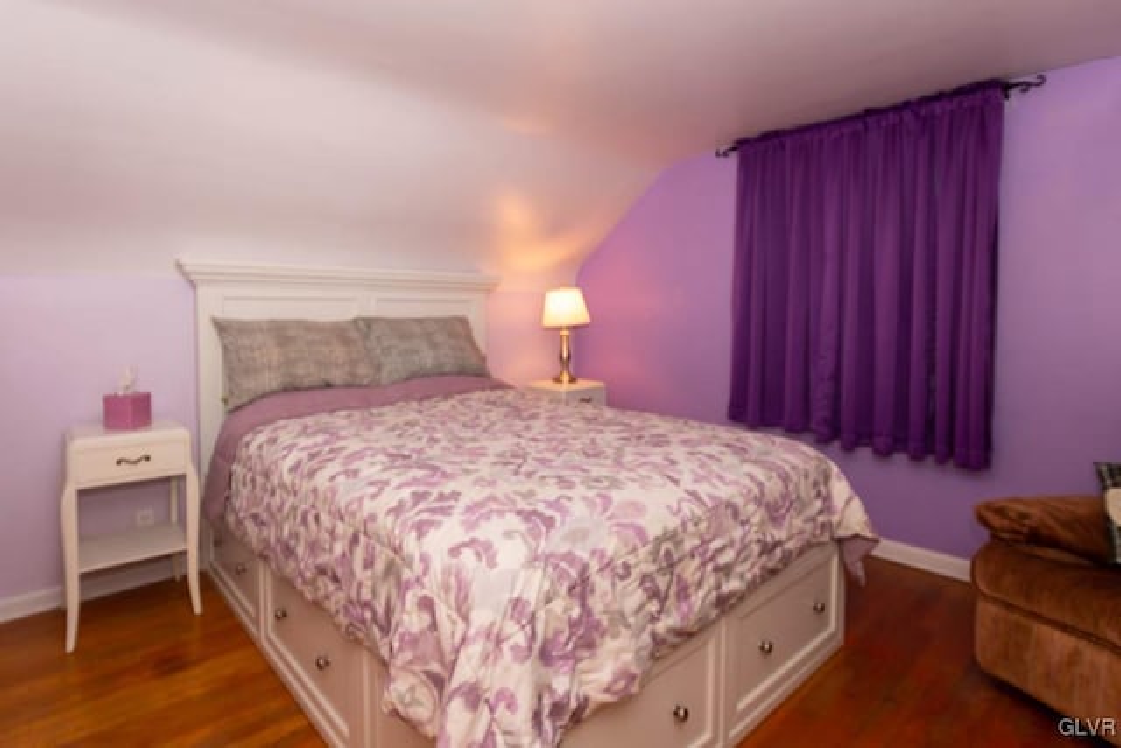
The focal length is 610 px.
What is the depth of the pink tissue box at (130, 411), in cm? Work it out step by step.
Edges: (102, 410), (151, 410)
True span ≈ 18.6 cm
Span in pixels = 151 − 102 = 49 px
Depth = focal length × true span / span in pixels = 610 × 18.6 / 49 = 231.6 cm
